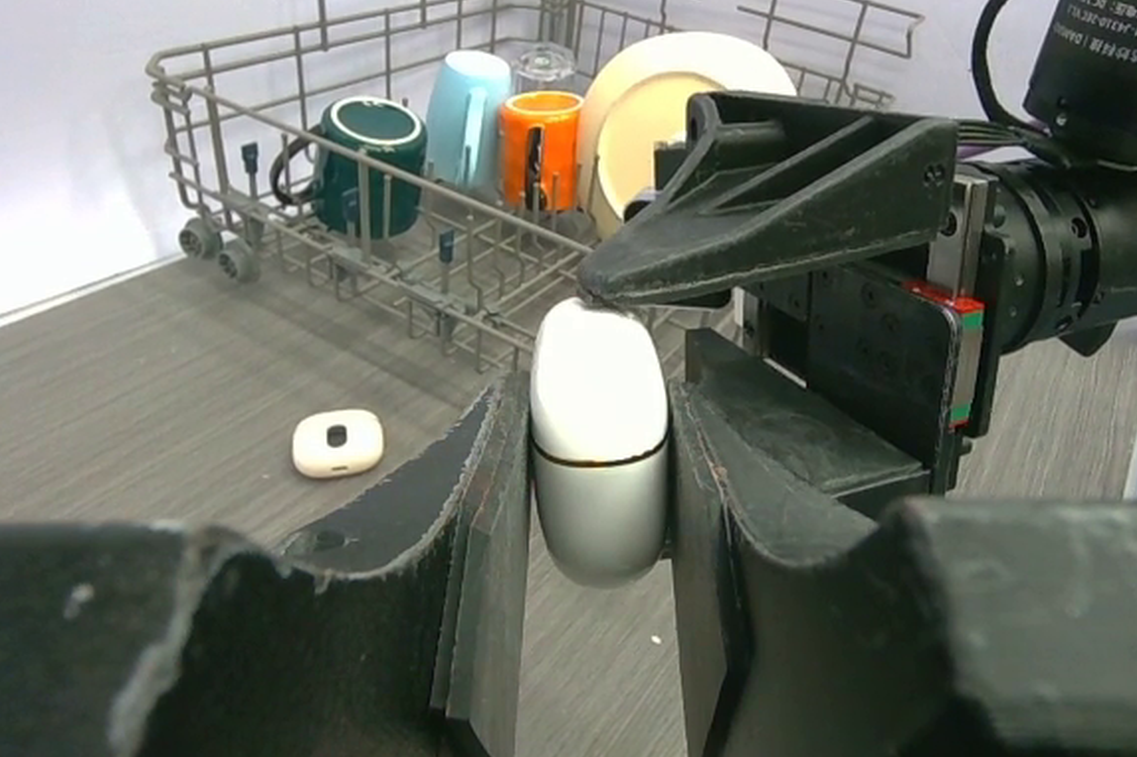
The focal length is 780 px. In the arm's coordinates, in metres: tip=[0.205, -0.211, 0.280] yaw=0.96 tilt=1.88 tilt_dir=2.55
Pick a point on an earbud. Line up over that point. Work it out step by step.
Earbud: at (601, 401)
Going straight down, the gripper lands at: (600, 396)
Error right in the picture ≈ -0.001 m
Error up in the picture ≈ -0.024 m
Picture right, in the arm's axes = (cos(yaw), sin(yaw)) = (cos(0.96), sin(0.96)) = (0.574, 0.819)
Picture up, in the arm's axes = (-sin(yaw), cos(yaw)) = (-0.819, 0.574)
Move = error right × picture right + error up × picture up = -0.001 × (0.574, 0.819) + (-0.024) × (-0.819, 0.574) = (0.019, -0.015) m
New position = tip + move = (0.205, -0.211) + (0.019, -0.015) = (0.224, -0.226) m
Length of the move = √(0.019² + (-0.015)²) = 0.024 m
Already lined up (within 0.02 m)? 0.024 ≥ 0.02, so no
